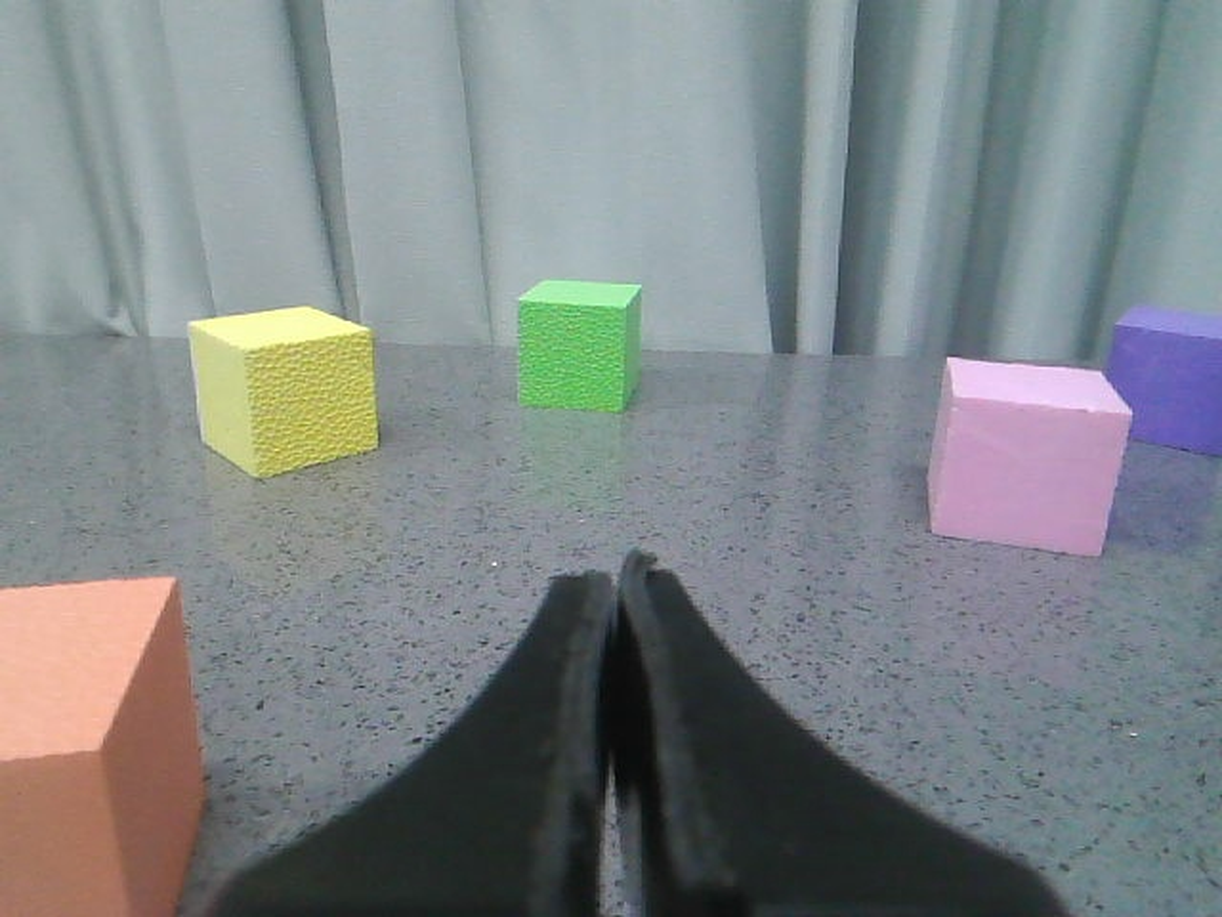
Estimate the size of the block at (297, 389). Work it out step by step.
Physical size ≈ 8.4 cm
Endpoints: (196, 401), (373, 381)
Size in the image = √((373 - 196)² + (401 - 381)²) = 178 px
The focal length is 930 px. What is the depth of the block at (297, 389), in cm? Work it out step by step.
Depth = focal length × physical size / size in the image = 930 × 8.4 / 178 = 43.9 cm
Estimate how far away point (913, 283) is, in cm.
64.4
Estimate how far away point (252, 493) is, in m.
0.404
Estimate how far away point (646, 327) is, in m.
0.648
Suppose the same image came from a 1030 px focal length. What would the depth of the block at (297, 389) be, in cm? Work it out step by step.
Depth = focal length × physical size / size in the image = 1030 × 8.4 / 178 = 48.6 cm
